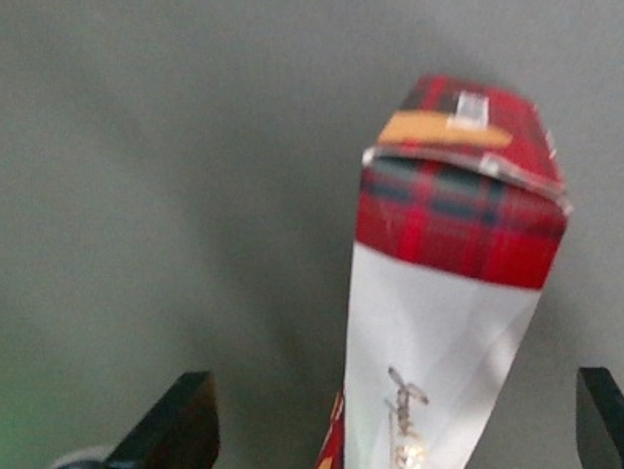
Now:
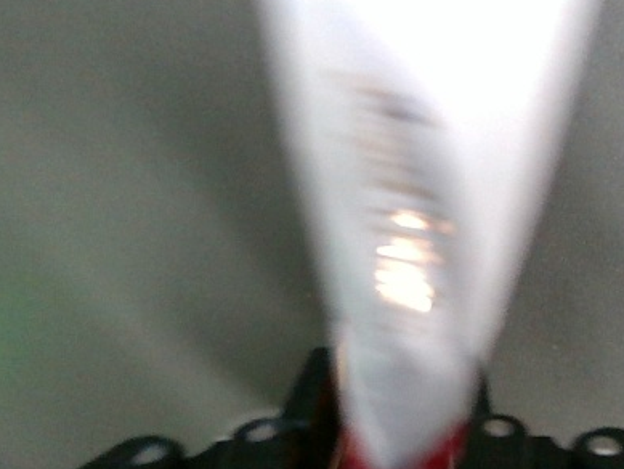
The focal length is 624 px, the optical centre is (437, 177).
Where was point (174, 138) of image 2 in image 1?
[208, 302]
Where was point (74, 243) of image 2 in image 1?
[113, 381]
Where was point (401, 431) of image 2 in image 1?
out of view
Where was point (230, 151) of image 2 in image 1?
[254, 313]
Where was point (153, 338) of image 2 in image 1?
hidden
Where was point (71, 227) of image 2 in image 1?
[112, 368]
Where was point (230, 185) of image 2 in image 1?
[252, 339]
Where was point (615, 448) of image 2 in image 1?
on the gripper
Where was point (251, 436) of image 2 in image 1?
on the gripper
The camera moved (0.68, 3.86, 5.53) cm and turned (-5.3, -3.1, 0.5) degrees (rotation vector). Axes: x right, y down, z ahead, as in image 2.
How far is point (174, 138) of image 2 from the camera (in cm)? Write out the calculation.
Match in image 1: (208, 302)
Lens distortion: small
Corrected for the turn = (208, 302) rotated by (5.3, 3.1, -0.5) degrees = (249, 243)
Disparity in y = 243 - 138 = 105 px
Pixels from centre = 243 - 177 = 66 px
Depth = (focal length × move down - pixels from centre × move ahead) / disparity = (624 × 3.86 - 66 × 5.53) / 105 = (2408.64 - 364.98) / 105 = 2043.66 / 105 = 19.5 cm
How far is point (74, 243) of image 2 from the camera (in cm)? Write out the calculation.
Match in image 1: (113, 381)
Lens distortion: small
Corrected for the turn = (113, 381) rotated by (5.3, 3.1, -0.5) degrees = (164, 317)
Disparity in x = 164 - 74 = 90 px
Pixels from centre = 164 - 437 = -273 px
Depth = (focal length × move right - pixels from centre × move ahead) / disparity = (624 × 0.68 - (-273) × 5.53) / 90 = (424.32 - (-1509.69)) / 90 = 1934.01 / 90 = 21.5 cm
